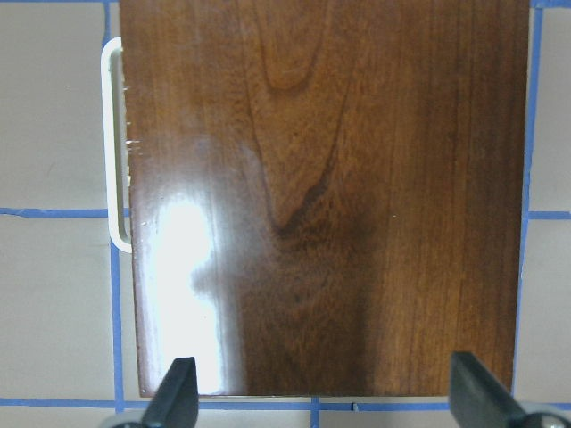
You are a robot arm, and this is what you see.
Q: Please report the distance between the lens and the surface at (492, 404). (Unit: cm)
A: 11.5 cm
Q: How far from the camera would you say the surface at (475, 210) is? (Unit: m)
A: 0.275 m
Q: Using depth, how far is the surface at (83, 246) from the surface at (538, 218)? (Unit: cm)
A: 54.0 cm
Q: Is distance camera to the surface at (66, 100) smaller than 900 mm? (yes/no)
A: yes
